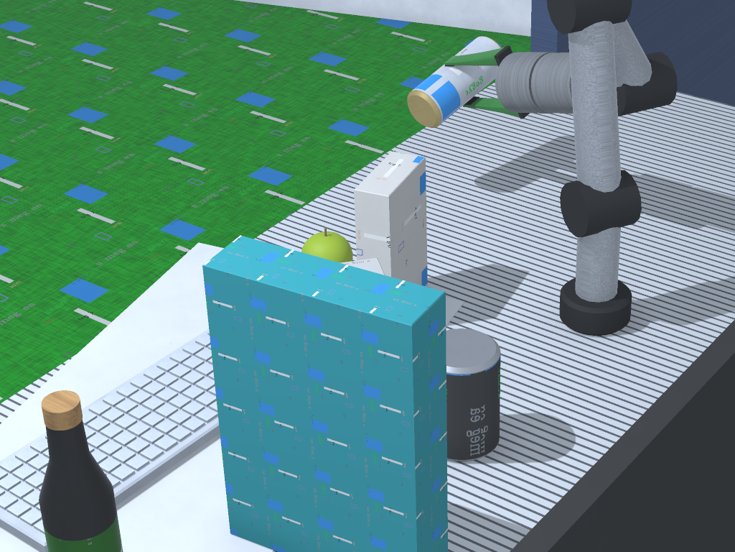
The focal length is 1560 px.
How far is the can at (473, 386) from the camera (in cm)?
150.0
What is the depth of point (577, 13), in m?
1.53
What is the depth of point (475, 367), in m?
1.45
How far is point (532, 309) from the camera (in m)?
1.74
